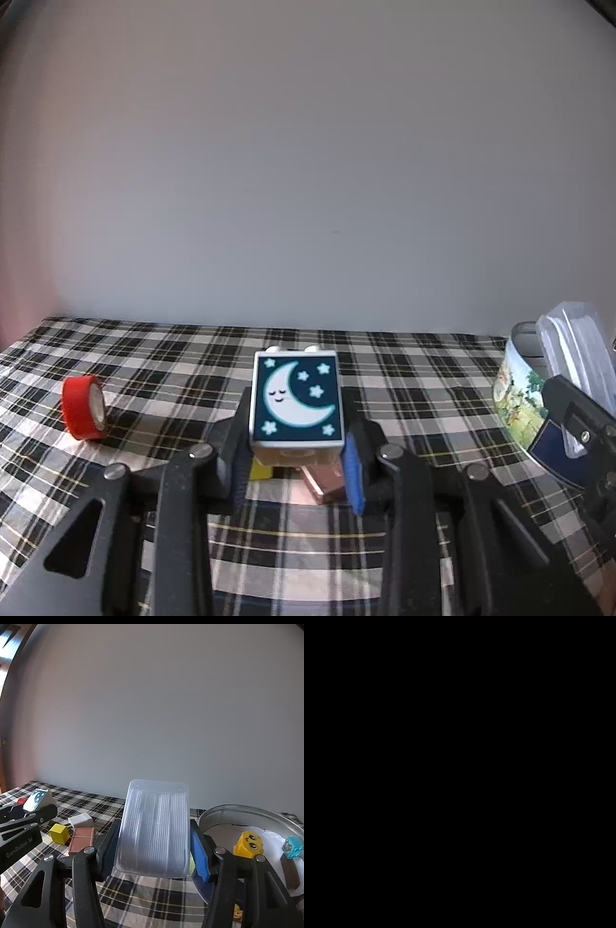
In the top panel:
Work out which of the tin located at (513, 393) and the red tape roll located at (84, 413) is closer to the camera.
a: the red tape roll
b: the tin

a: the red tape roll

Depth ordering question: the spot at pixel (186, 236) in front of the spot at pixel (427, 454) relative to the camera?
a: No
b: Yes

a: No

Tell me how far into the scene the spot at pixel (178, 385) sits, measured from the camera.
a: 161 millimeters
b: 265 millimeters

b: 265 millimeters

